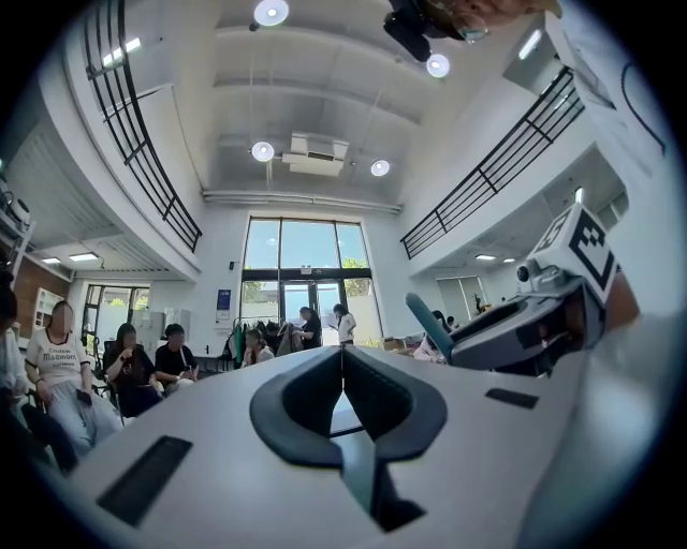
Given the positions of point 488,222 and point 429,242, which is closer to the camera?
point 488,222

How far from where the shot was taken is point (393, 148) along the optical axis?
4153 mm

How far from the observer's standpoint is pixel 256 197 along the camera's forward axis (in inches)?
151.18

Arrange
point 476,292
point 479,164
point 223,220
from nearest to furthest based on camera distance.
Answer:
1. point 479,164
2. point 223,220
3. point 476,292

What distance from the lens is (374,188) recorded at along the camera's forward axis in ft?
17.870

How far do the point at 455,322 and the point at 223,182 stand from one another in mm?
8695

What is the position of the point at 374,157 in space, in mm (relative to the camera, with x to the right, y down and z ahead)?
(996, -3538, 4390)

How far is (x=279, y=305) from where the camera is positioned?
11.787 feet

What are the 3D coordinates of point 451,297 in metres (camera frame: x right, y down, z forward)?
(3.882, 0.968, 5.079)

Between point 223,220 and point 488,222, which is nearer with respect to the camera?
point 488,222

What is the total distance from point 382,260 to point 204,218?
514.0 cm

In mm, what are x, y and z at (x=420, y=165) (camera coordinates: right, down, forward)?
(2353, -3165, 4099)

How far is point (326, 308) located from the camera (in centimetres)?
392.7

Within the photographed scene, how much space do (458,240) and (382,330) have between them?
9.447ft

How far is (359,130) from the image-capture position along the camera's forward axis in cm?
360.5

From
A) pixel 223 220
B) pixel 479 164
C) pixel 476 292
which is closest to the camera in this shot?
pixel 479 164

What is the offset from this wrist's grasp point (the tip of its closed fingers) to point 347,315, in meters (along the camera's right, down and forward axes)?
(0.084, 0.752, 2.690)

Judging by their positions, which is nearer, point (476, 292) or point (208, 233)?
point (208, 233)

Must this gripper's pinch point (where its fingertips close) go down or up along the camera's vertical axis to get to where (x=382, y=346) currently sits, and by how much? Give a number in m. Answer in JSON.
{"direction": "down", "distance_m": 1.638}

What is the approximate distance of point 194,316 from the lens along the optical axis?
8.660 ft

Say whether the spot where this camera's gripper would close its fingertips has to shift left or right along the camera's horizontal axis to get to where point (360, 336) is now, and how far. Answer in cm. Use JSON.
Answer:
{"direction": "right", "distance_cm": 44.2}

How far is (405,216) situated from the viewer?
4989 millimetres

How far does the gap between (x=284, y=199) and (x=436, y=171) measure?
4235mm

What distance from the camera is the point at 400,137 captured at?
3852 mm

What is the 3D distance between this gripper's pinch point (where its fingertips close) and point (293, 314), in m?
3.850

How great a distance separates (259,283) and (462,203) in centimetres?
520.2

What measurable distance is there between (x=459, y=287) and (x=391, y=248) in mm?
3352
